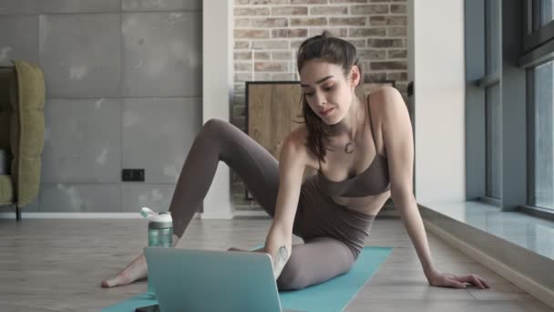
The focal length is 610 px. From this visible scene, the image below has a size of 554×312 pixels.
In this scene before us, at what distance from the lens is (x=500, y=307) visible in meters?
1.77

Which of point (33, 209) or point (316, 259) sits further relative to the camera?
point (33, 209)

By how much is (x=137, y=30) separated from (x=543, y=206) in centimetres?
357

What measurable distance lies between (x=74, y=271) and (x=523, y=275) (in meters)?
1.71

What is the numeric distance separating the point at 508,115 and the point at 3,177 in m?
3.57

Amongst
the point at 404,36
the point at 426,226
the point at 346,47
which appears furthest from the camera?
the point at 404,36

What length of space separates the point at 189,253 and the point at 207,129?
0.84 metres

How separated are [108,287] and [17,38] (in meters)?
3.88

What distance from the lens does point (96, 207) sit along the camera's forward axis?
521cm

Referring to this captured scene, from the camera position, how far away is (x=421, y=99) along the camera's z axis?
180 inches

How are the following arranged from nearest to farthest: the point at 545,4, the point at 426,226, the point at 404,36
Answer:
1. the point at 545,4
2. the point at 426,226
3. the point at 404,36

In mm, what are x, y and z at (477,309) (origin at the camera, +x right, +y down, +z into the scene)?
(572, 439, 1731)

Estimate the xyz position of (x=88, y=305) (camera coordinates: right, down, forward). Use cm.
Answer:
(-57, 45, 183)

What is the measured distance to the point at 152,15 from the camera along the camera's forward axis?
17.0 feet

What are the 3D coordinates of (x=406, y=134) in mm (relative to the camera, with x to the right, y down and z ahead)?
(419, -69, 1952)

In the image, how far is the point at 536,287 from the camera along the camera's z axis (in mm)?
1917

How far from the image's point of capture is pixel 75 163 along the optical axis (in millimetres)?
5223

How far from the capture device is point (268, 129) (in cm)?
485

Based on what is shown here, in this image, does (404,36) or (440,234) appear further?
(404,36)

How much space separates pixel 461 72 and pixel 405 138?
9.06 ft

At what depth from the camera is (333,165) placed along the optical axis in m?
2.00

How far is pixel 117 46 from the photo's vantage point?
522cm

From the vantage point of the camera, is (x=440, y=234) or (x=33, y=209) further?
(x=33, y=209)
